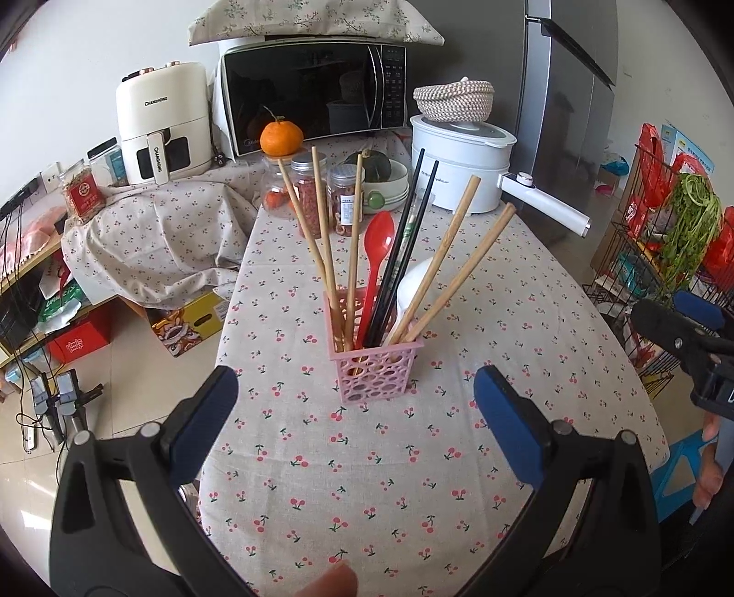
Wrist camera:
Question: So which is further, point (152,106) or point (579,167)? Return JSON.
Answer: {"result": "point (579,167)"}

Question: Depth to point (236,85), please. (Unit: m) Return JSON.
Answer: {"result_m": 0.422}

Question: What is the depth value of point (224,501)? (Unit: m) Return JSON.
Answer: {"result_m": 0.191}

